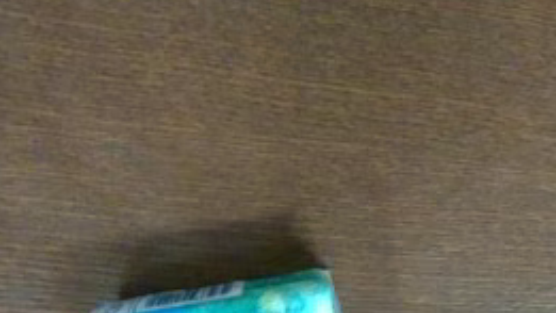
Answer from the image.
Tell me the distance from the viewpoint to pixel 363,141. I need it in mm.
Around 229 millimeters.
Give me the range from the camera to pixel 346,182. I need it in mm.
Around 230 millimeters.
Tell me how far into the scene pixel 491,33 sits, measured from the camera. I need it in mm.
Around 222 millimeters.
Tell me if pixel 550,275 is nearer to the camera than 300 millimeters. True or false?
True.
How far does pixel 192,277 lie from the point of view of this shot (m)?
Around 0.238 meters.
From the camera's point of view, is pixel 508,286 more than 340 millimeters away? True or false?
False.
